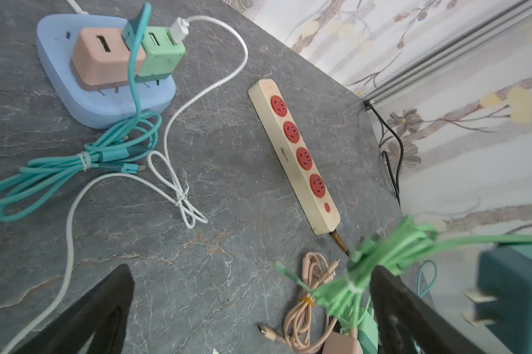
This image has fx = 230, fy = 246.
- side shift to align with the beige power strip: right: 7.3cm
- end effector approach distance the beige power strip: 23.3cm
